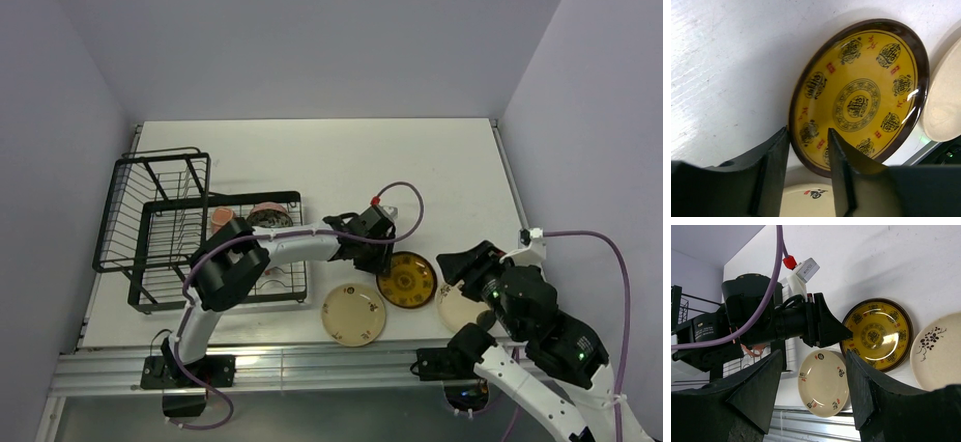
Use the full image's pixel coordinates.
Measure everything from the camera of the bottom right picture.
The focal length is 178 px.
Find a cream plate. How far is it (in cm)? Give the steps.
Location: (823, 383)
Edge pixels: (818, 350), (827, 416)
Apparent size = √((827 − 818)² + (416 − 350)²) = 67 px
Actual size ≈ 15.2 cm
Depth = focal length × actual size / apparent size = 178 × 15.2 / 67 = 40.4 cm
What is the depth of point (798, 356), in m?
0.491
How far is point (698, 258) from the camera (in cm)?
89.8
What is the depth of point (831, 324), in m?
0.314
